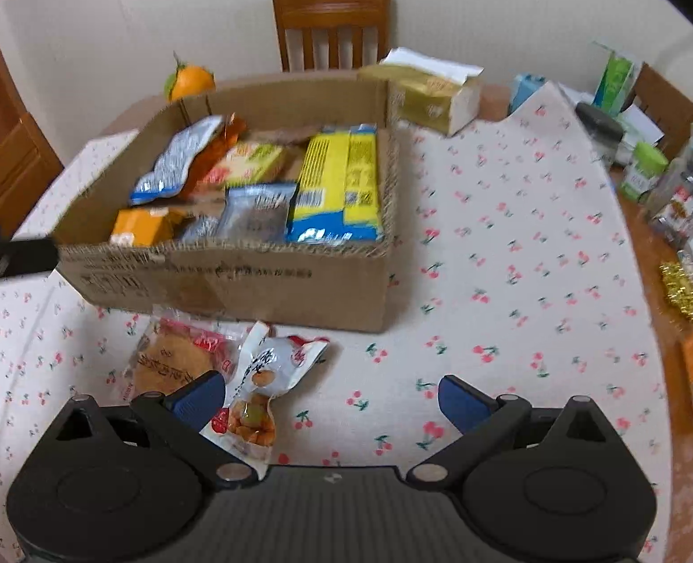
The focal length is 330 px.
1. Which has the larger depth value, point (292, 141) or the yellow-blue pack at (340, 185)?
point (292, 141)
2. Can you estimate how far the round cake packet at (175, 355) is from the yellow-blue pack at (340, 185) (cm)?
16.9 cm
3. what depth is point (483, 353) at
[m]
0.202 m
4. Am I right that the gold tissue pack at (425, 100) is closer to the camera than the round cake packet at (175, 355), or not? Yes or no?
no
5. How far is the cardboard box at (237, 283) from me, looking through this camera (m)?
0.176 m
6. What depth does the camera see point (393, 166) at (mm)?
190 mm
